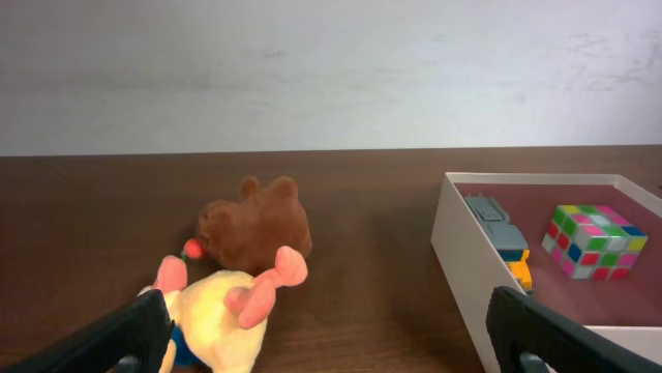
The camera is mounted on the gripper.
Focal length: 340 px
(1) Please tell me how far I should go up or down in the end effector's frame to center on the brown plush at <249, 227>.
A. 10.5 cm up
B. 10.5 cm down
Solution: B
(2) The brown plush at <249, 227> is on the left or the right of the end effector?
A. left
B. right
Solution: A
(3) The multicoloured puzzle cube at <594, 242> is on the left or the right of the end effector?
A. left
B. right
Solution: B
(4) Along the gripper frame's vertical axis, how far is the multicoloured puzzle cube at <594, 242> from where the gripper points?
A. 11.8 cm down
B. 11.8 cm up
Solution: A
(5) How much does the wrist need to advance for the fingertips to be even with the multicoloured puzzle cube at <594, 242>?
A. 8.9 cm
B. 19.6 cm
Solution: B
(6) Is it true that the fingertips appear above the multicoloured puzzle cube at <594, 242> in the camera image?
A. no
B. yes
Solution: A
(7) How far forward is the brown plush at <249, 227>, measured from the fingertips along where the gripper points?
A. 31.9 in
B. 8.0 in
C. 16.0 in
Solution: B
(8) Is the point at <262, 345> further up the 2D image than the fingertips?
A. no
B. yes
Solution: A
